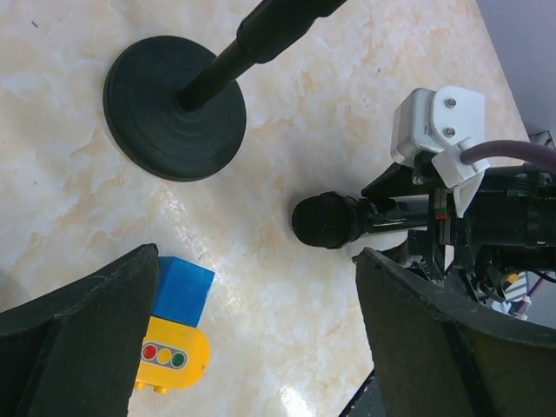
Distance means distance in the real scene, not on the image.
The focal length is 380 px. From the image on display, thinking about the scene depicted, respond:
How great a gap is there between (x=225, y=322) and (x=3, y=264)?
15.4 cm

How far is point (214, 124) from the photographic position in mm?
284

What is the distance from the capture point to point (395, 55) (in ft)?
1.52

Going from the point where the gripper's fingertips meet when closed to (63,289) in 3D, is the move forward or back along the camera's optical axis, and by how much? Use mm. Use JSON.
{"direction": "back", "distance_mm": 54}

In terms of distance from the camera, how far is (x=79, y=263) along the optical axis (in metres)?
0.23

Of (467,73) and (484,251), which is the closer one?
(484,251)

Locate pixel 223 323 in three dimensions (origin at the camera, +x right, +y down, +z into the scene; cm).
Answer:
(-4.2, 8.9, 28.7)

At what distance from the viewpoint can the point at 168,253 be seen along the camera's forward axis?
26.7cm

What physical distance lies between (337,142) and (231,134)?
0.438 ft

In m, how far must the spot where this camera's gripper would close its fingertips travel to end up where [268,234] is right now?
0.17

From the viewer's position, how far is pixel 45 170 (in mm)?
226

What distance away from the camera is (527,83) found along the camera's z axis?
693 millimetres

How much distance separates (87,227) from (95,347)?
16.8cm

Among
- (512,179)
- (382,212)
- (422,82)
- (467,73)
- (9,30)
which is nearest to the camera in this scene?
(9,30)

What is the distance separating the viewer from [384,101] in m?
0.44

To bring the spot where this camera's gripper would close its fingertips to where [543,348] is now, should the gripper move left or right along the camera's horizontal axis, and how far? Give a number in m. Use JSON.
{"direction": "right", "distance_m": 0.047}

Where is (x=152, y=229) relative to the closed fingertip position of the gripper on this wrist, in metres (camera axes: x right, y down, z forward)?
(-0.080, -0.004, 0.114)

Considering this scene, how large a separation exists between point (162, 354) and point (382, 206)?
22.9 centimetres

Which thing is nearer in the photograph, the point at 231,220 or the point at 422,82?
the point at 231,220

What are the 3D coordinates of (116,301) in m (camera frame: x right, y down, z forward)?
(-0.046, 0.027, 0.104)

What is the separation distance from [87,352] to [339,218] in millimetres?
253

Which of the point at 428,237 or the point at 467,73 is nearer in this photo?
the point at 428,237

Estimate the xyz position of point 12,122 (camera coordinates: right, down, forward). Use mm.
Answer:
(-163, -52, 218)

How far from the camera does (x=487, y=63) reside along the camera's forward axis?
24.14 inches

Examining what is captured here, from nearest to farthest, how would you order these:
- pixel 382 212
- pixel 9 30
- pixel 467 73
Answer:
1. pixel 9 30
2. pixel 382 212
3. pixel 467 73

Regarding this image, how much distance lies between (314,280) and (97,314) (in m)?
0.27

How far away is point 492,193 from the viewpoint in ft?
0.87
